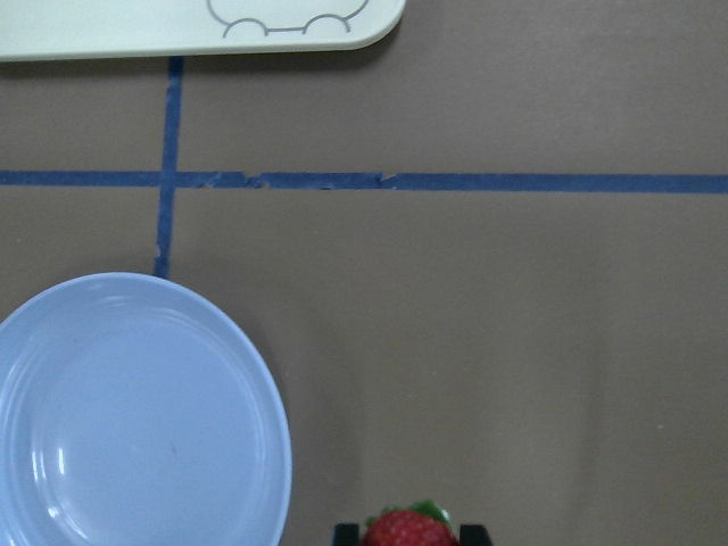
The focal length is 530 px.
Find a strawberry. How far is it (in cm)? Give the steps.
Location: (421, 523)
Opposite edges: (369, 523), (448, 523)
Span in the image = 448 − 369 = 79 px
Physical span ≈ 2.4 cm
Distance = focal length × physical span / span in the image = 530 × 2.4 / 79 = 16.1 cm
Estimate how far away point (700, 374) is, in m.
0.27
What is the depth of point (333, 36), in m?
0.31
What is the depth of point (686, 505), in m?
0.26
